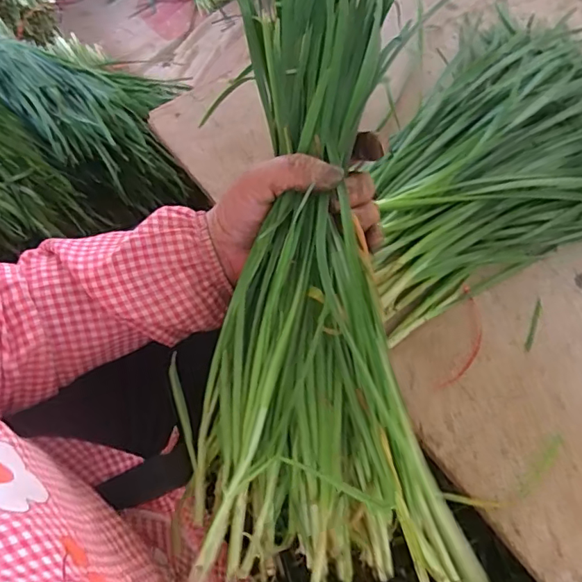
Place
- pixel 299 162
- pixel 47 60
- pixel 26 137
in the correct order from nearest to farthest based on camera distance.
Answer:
pixel 299 162 < pixel 26 137 < pixel 47 60

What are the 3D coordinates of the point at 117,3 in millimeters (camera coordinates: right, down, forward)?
(-438, -728, 1183)

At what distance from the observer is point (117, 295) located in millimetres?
301

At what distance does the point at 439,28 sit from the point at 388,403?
544mm

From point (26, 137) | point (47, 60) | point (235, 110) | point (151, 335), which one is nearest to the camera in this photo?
point (151, 335)

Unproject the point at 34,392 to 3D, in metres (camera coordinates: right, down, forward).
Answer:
(-0.169, 0.066, 0.323)

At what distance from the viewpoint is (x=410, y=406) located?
440 mm

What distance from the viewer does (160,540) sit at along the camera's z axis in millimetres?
355

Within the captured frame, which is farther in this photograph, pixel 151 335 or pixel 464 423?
pixel 464 423

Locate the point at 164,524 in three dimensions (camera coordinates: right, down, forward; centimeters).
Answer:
(-9.2, 16.6, 37.0)

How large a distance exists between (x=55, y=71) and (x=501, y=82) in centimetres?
66.0

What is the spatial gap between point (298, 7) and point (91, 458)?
0.34 m

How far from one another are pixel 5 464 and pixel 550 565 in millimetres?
375

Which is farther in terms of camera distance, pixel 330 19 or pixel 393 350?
pixel 393 350

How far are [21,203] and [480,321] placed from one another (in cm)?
56.0

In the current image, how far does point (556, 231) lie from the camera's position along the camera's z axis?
0.50 metres

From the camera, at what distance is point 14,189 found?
2.039ft

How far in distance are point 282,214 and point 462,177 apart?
232mm

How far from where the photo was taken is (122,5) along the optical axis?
1.18 metres

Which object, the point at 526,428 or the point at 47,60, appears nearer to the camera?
the point at 526,428

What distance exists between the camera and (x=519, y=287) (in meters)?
0.49

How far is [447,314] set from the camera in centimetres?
47.1

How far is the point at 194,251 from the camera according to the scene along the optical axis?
316mm
